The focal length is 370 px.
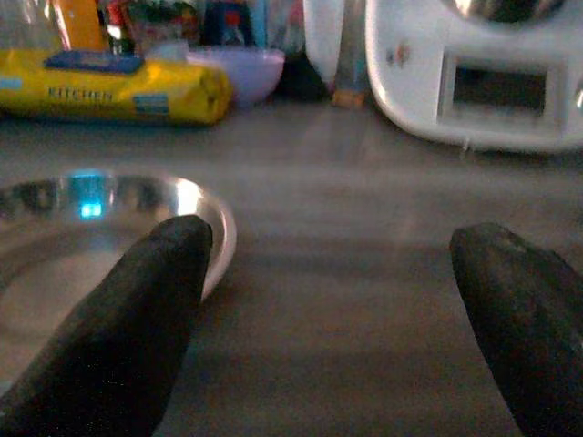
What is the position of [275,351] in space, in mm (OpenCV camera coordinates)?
(-6, 54, 138)

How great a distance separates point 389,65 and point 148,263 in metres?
0.38

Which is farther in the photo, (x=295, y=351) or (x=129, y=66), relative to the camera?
(x=129, y=66)

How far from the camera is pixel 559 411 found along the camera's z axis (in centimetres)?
6.0

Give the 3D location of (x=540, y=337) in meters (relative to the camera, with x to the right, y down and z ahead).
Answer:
(0.044, 0.023, 0.064)

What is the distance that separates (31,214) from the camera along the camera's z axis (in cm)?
19.8

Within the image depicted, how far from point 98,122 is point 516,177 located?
405 millimetres

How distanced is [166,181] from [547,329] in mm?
179

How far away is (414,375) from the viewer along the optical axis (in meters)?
0.13

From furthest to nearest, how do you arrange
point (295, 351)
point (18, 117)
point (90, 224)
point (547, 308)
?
point (18, 117) → point (90, 224) → point (295, 351) → point (547, 308)

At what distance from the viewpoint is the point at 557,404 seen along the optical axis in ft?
0.20

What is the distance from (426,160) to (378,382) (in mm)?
245

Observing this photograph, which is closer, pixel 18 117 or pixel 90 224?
pixel 90 224

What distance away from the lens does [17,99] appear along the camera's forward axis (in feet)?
1.17

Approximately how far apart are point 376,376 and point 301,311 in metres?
0.04

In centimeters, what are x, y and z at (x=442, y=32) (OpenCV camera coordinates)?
(16.1, -18.8, 38.7)

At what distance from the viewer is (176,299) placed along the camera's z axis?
74 mm

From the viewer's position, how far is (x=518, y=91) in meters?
0.36

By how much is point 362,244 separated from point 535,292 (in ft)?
0.45

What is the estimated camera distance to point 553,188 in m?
0.29

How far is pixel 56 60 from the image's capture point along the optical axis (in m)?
0.38

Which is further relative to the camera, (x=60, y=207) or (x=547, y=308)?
(x=60, y=207)

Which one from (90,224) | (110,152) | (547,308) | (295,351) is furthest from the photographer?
(110,152)
